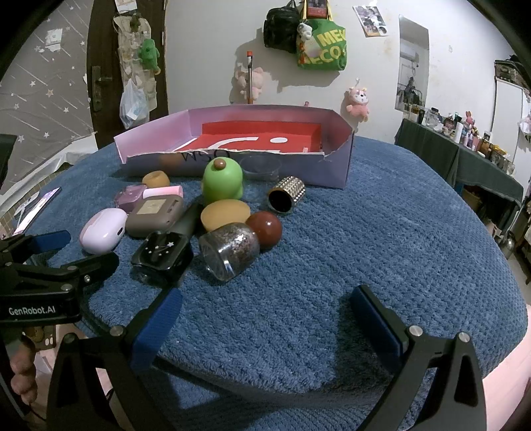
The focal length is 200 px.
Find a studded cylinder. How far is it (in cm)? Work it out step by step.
Pixel: (286, 198)
Edge pixels: (274, 185), (296, 203)
Size in the image = sqrt((296 - 274)^2 + (203 - 185)^2) = 28 px
Physical size: about 2.1 cm
Distance = focal length * physical size / size in the image = 200 * 2.1 / 28 = 15.0 cm
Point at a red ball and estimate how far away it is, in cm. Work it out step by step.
Pixel: (264, 228)
Edge pixels: (257, 211), (275, 244)
Size in the image = sqrt((275 - 257)^2 + (244 - 211)^2) = 38 px
Physical size: about 2.3 cm
Distance = focal length * physical size / size in the image = 200 * 2.3 / 38 = 12.1 cm
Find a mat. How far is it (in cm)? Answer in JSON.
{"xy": [398, 232], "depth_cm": 14.4}
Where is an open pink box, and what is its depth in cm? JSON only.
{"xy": [343, 162], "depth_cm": 17.6}
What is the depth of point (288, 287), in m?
0.11
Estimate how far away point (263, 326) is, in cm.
9.2
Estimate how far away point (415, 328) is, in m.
0.06
